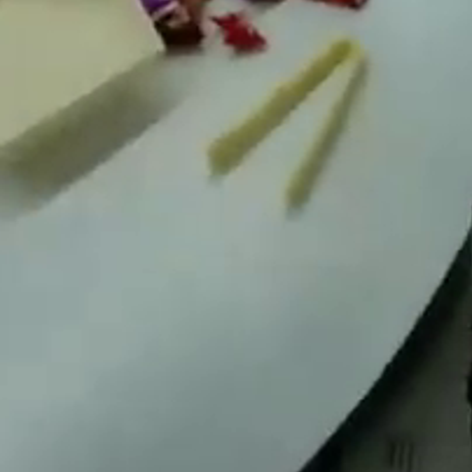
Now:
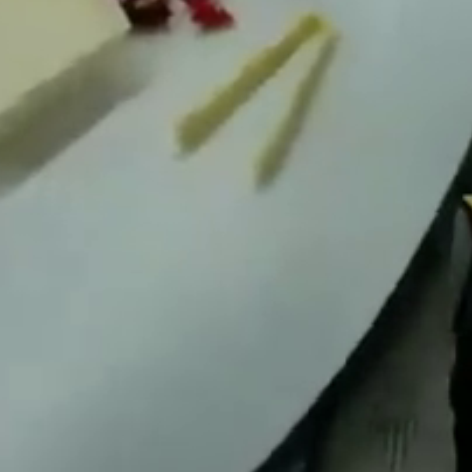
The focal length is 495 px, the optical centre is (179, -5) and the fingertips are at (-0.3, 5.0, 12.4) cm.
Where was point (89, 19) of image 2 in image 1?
[122, 39]
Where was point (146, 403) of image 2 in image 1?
[170, 422]
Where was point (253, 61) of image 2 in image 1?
[285, 85]
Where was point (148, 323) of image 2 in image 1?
[176, 343]
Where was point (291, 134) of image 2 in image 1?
[322, 159]
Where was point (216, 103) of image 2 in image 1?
[248, 126]
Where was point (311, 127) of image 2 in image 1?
[342, 152]
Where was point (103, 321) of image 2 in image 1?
[132, 339]
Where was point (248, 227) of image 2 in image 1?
[278, 251]
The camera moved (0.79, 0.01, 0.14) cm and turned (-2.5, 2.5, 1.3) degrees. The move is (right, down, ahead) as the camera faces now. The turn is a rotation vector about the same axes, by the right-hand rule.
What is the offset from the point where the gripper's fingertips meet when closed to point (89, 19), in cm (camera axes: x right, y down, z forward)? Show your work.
Same point in image 1: (122, 39)
Lens distortion: small
Corrected for the turn = (122, 39) rotated by (2.5, -2.5, -1.3) degrees = (101, 19)
Parallax in x = 101 - 89 = 12 px
Pixels from centre = 101 - 179 = -78 px
Depth = (focal length * move right - pixels from centre * move ahead) / parallax = (495 * 0.79 - (-78) * 0.14) / 12 = (391.05 - (-10.92)) / 12 = 401.97 / 12 = 33.5 cm
Right of the camera = (x - centre x) * depth / focal length = (89 - 179) * 33.5 / 495 = -6.1 cm
Down from the camera = (y - centre y) * depth / focal length = (19 - (-5)) * 33.5 / 495 = 1.6 cm
From the fingertips = (right, down, depth) - fingertips = (-6.1, 1.6, 33.5) - (-0.3, 5.0, 12.4) = (-5.8, -3.4, 21.1) cm
Between the fingers? no
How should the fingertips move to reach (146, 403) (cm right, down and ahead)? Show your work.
Same point in image 1: (170, 422)
Lens distortion: too large to triangulate
Estimated depth: about 13.3 cm
Right of the camera: about -1.2 cm
Down from the camera: about 14.7 cm
From the fingertips = (right, down, depth) - fingertips = (-1.2, 14.7, 13.3) - (-0.3, 5.0, 12.4) = (-0.9, 9.7, 0.9) cm
Between the fingers? no
